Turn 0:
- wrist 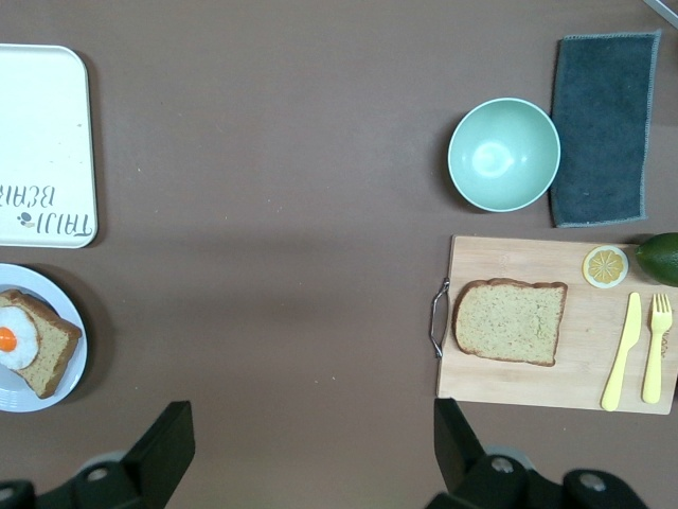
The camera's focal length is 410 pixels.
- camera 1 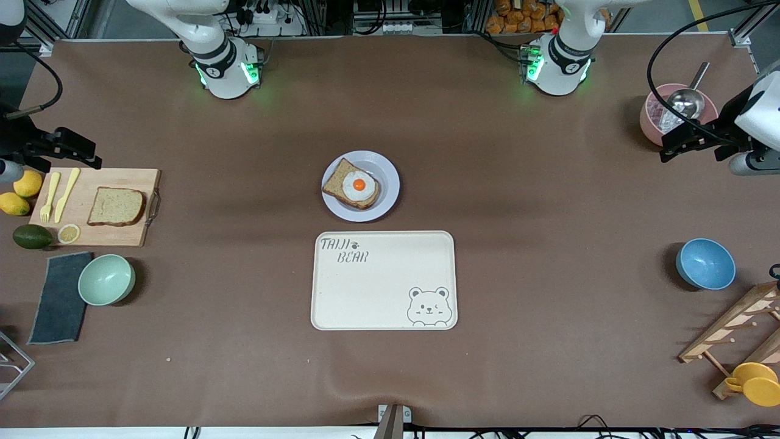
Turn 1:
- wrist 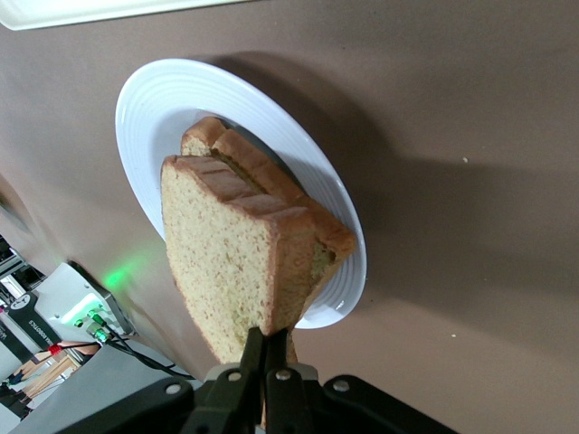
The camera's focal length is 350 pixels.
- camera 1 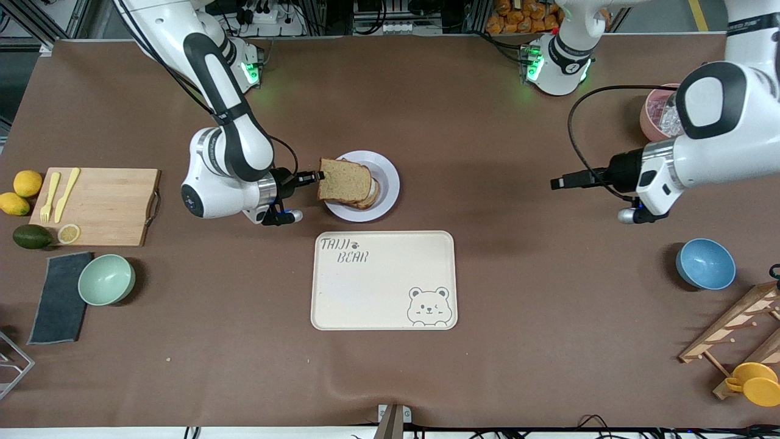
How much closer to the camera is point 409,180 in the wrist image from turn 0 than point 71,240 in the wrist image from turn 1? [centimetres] 14.3
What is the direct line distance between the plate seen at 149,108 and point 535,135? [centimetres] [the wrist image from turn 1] 22.6
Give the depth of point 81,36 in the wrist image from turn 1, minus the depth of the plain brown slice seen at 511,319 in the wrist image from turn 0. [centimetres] -26.5
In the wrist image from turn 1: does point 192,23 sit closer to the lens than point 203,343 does Yes.
